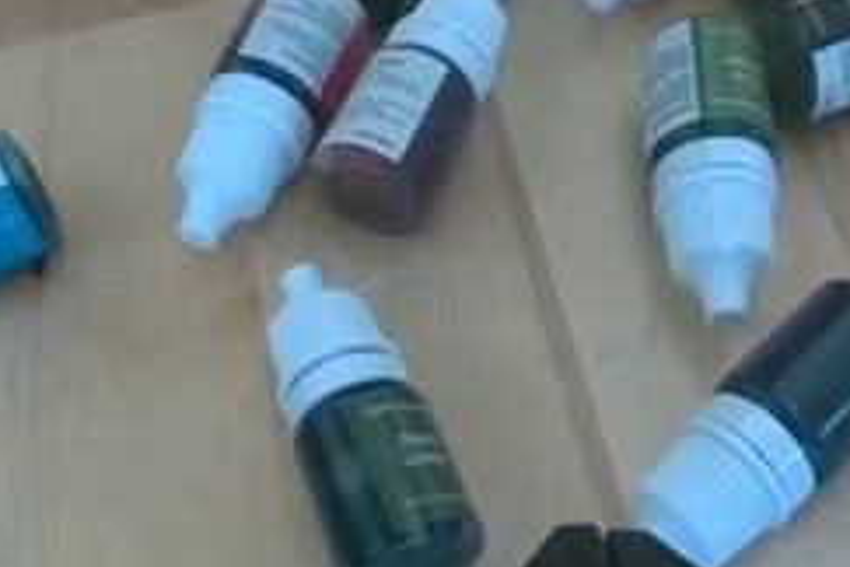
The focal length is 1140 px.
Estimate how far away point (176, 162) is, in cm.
18.7
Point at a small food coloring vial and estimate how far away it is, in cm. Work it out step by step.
Position in the image: (834, 369)
Endpoints: (730, 376), (826, 478)
Span in the image = sqrt((826 - 730)^2 + (478 - 376)^2) = 140 px
Physical span: about 1.7 cm
Depth = focal length * physical span / span in the image = 1140 * 1.7 / 140 = 13.8 cm
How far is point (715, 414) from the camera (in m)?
0.143
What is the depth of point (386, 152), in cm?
16.5
